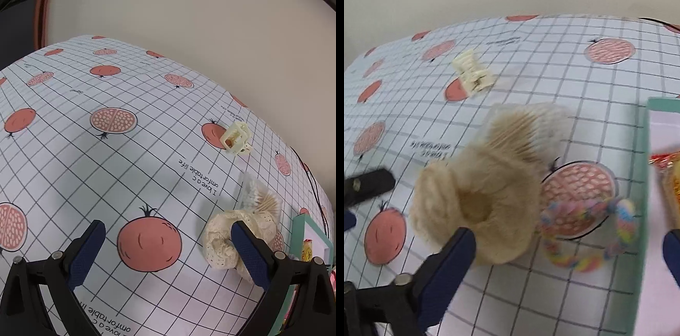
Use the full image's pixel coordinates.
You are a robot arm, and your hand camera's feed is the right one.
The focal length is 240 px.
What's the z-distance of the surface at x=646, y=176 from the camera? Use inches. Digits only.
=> 5.8
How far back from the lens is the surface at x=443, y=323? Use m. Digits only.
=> 0.159
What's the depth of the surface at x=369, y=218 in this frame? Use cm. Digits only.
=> 24.2
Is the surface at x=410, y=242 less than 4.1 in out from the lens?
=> No.
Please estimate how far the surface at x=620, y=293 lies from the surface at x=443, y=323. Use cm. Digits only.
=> 14.0
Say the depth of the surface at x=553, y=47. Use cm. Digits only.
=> 30.7
